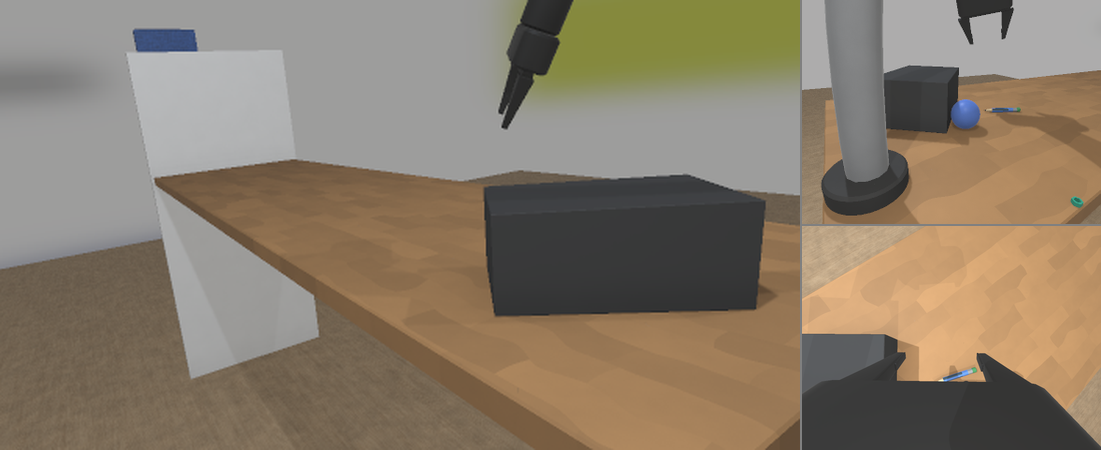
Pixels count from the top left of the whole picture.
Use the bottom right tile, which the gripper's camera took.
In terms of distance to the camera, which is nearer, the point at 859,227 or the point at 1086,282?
the point at 1086,282

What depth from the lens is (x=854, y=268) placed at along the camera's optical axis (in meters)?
0.281

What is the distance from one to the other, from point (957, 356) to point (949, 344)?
31mm

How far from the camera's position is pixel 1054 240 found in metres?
0.383

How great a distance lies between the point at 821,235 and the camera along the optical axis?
103.9 centimetres

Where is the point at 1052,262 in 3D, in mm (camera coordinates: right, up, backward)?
(269, 202, -375)

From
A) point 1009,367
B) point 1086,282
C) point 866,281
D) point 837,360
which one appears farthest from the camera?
point 1086,282

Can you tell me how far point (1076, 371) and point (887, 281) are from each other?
49.6 cm

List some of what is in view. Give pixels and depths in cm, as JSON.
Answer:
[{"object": "pencil", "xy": [958, 375], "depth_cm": 29.0}]

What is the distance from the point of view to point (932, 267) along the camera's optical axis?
312mm

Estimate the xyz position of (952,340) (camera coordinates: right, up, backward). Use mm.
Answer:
(2, -6, -305)

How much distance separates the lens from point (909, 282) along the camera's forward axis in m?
0.299

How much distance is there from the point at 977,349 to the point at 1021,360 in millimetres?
111

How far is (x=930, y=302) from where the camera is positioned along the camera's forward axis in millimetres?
303

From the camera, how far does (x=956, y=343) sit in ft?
1.002

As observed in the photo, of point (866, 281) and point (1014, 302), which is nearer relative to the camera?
point (866, 281)

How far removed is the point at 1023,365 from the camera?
33.1 centimetres

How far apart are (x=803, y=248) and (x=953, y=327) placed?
1.416 metres
